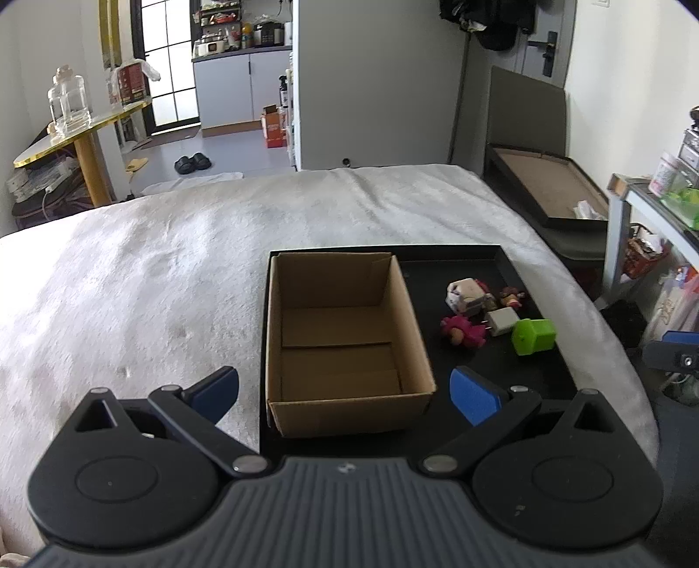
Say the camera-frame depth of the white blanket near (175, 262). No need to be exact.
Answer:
Around 21 inches.
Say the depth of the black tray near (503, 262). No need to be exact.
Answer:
Around 20 inches.
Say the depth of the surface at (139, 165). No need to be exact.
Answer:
Around 78 inches.
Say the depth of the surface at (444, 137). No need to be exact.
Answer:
Around 66 inches.
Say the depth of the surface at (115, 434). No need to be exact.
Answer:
Around 2 inches.
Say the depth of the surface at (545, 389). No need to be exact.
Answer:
Around 14 inches.
